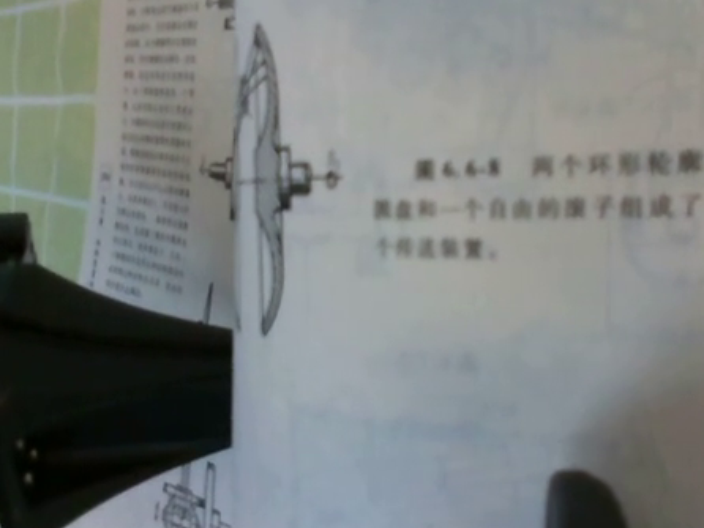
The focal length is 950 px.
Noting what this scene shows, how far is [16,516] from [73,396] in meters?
0.029

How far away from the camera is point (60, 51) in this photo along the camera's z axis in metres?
0.393

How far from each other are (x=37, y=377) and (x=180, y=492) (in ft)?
0.300

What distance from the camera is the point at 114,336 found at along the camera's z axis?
229 millimetres

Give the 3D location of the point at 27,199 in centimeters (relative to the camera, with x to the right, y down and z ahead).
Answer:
(-14.0, -2.8, 42.5)

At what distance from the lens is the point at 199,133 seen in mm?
290

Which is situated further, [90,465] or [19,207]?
[19,207]

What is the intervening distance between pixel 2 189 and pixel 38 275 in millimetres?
229

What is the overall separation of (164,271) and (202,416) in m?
0.086

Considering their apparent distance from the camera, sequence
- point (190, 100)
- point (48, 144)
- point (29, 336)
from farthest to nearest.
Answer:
point (48, 144)
point (190, 100)
point (29, 336)

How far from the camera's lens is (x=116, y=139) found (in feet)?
1.120

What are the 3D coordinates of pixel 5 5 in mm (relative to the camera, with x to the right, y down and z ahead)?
(-152, -114, 436)

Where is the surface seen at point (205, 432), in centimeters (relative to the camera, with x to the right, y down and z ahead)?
(-3.6, 4.2, 23.7)

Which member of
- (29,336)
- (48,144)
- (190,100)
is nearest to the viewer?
(29,336)

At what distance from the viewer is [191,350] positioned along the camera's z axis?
23.5cm

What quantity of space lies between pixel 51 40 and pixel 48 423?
0.226m

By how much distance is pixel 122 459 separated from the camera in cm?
23.0

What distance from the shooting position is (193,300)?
29.8cm

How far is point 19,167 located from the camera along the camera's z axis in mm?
430

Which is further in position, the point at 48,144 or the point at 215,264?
the point at 48,144

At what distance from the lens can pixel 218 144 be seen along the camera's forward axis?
28.0 centimetres

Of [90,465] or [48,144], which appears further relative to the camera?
[48,144]
